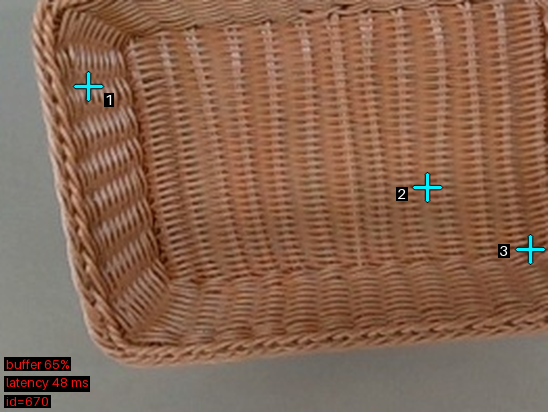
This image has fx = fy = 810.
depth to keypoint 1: 512 millimeters.
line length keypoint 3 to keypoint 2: 83 millimeters.
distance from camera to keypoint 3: 537 millimeters.
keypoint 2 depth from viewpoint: 537 millimeters.
